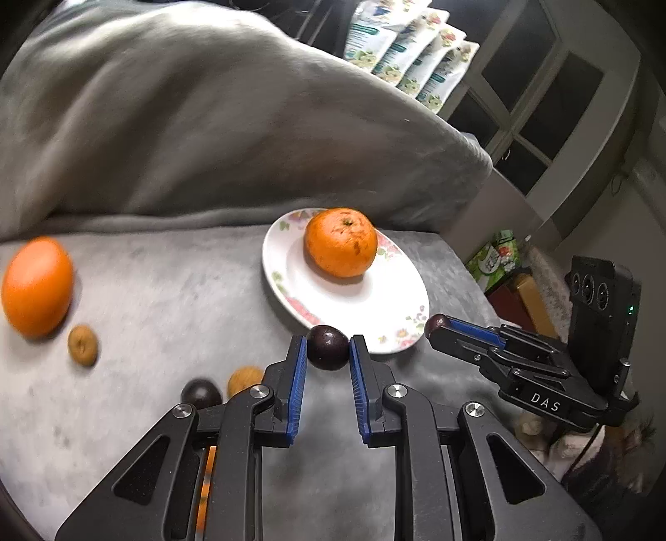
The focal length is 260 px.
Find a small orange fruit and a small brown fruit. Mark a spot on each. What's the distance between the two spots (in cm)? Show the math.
Small orange fruit: at (341, 239), depth ~ 22.7 cm
Small brown fruit: at (248, 376), depth ~ 14.6 cm
Offset across the image ~ 11.4 cm
Depth offset = 22.7 - 14.6 = 8.1 cm
Distance = sqrt(offset across the image**2 + depth offset**2) = sqrt(11.4**2 + 8.1**2) = 14.0 cm
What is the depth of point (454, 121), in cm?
119.0
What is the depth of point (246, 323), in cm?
19.3
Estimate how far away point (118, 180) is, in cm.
16.2
